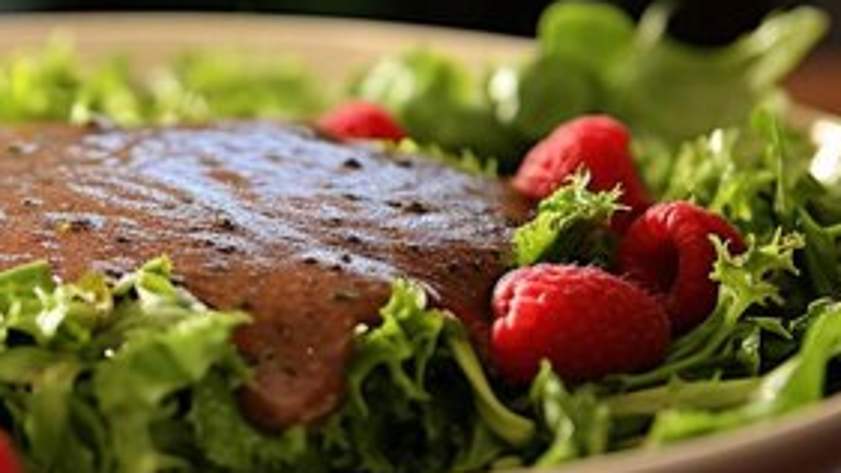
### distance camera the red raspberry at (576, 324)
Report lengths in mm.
509 millimeters or so.

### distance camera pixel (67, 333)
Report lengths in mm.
495 millimeters or so.

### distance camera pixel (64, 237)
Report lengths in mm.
531 millimeters or so.

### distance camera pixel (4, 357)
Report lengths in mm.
490 millimeters or so.

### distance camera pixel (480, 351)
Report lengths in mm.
513 millimeters or so.

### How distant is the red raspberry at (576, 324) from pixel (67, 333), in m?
approx 0.070 meters

